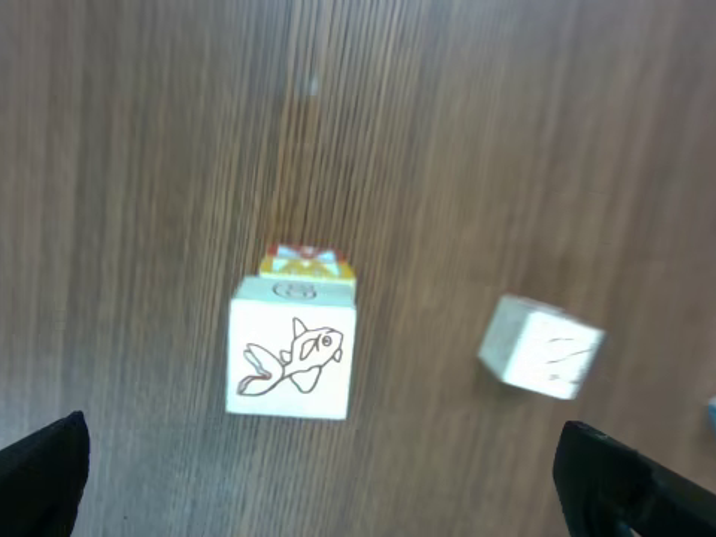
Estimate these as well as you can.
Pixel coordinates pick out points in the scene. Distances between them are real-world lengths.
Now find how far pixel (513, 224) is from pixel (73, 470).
18.4 centimeters.
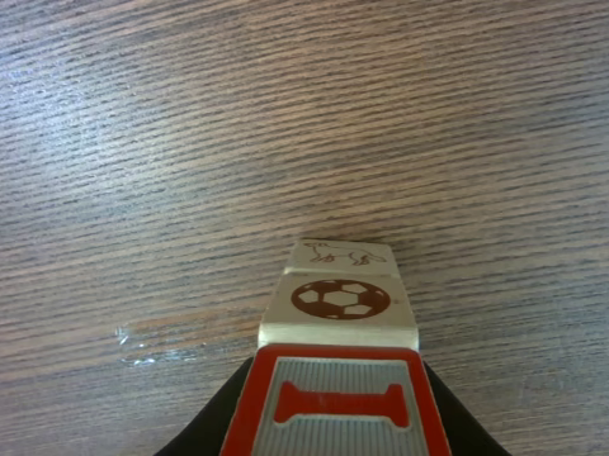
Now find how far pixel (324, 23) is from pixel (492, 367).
12.8 centimeters.
